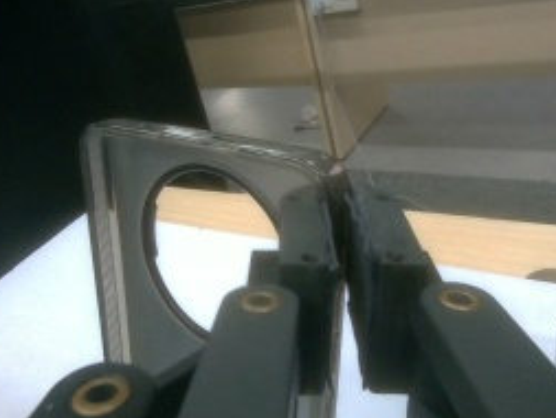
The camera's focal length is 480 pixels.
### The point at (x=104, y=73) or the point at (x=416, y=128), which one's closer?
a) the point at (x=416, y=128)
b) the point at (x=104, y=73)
b

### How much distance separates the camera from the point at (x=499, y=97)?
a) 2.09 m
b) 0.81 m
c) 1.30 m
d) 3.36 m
a

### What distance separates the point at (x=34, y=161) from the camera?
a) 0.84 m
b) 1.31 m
b

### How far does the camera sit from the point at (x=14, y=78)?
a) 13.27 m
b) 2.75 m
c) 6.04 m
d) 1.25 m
d

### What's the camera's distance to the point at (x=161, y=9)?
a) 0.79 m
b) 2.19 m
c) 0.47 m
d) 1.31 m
d

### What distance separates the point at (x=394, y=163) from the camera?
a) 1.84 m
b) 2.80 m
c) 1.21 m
a

